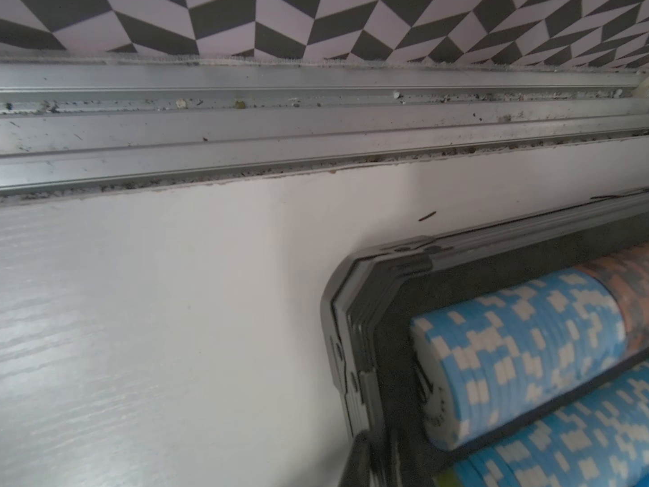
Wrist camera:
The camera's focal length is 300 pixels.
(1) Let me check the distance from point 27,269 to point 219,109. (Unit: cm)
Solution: 9 centimeters
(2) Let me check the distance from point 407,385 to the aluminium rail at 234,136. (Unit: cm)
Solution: 12 centimeters
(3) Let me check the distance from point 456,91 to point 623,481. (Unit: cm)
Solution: 19 centimeters
